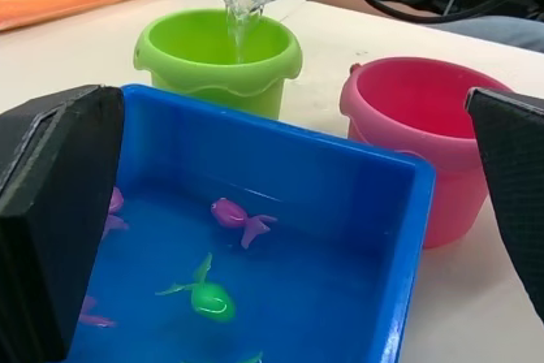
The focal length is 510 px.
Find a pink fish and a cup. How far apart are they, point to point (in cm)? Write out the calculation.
Pink fish: pixel (231, 215), depth ≈ 31.8 cm
Cup: pixel (219, 81), depth ≈ 31.9 cm
Gap across the image ≈ 8.4 cm
Depth gap = 31.9 − 31.8 = 0.1 cm
Total distance = √(gap across the image² + depth gap²) = √(8.4² + 0.1²) = 8.4 cm
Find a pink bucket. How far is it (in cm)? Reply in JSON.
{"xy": [401, 103], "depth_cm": 35.9}
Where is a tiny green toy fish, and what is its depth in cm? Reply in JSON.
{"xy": [212, 302], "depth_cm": 26.3}
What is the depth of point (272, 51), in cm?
39.0
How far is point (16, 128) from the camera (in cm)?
7.0
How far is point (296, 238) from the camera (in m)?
0.310
